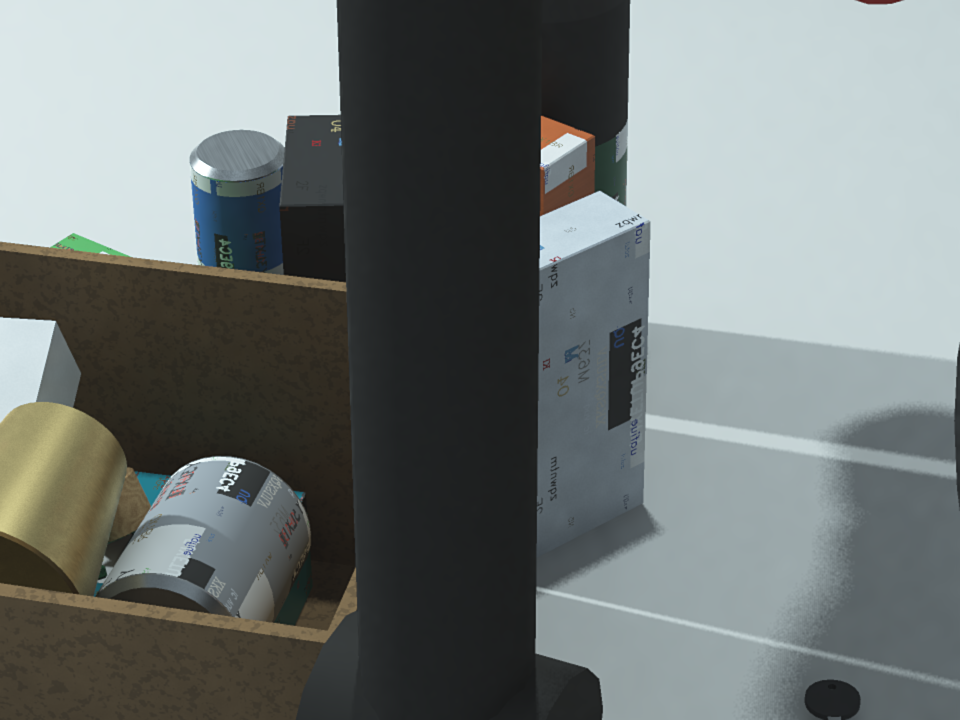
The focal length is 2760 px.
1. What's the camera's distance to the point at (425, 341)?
About 3.0 feet.
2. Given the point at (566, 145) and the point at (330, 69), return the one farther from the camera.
The point at (330, 69).
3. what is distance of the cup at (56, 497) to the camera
About 3.8 feet.
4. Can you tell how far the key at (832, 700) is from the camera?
About 4.3 feet.
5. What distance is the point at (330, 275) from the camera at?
About 4.6 feet.
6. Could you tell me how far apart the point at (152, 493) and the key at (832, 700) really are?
About 1.1 feet.
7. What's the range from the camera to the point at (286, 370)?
About 4.4 feet.
